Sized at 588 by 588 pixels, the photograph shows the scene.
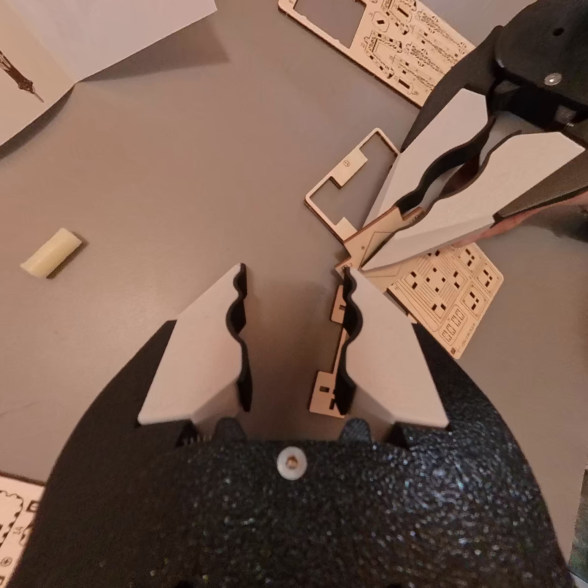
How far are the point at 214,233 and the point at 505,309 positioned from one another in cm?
24.4

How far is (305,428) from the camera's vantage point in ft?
0.514

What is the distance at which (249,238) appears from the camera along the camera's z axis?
15.7 centimetres

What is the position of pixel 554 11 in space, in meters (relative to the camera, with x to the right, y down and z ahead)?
(0.119, -0.128, 0.112)

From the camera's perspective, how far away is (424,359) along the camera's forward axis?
7.8cm

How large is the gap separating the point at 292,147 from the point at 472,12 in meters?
0.241

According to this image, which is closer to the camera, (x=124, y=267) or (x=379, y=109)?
(x=124, y=267)

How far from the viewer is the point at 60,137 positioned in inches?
5.20

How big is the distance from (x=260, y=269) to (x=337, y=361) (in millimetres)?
80

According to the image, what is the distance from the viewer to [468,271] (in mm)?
201

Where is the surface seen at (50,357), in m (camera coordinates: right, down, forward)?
(-0.122, 0.032, 0.123)

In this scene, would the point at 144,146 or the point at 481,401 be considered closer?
the point at 481,401

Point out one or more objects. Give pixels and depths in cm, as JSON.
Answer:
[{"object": "pale cylinder", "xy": [50, 253], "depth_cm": 12.0}, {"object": "empty frame offcut", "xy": [343, 178], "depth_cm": 17.6}, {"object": "perforated wooden sheet", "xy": [445, 292], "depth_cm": 19.3}, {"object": "larger cut sheet", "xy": [382, 41], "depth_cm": 19.6}]

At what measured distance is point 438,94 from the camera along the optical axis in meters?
0.135

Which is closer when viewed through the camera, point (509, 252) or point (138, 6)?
point (138, 6)

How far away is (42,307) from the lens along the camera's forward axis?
12.4 centimetres

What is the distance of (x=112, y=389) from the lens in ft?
0.225

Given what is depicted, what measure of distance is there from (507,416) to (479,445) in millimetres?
209
